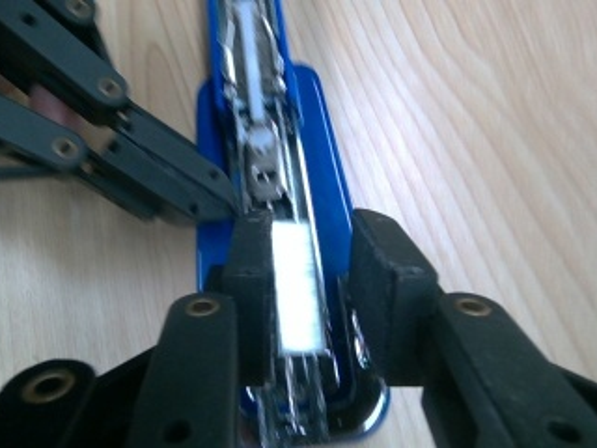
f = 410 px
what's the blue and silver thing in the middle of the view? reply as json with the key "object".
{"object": "stapler"}
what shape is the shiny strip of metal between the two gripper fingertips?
it's a long, narrow rectangle.
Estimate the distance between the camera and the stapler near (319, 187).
13.8 cm
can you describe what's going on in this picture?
a blue stapler lies opened up on a light wood-grain surface, with its silver metal insides showing. two black gripper fingers reach in from the bottom on either side of it, and another black jointed mechanism comes in from the upper left. the picture is a bit blurry.
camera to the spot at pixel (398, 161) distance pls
15.5 cm
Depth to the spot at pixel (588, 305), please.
13.8 cm
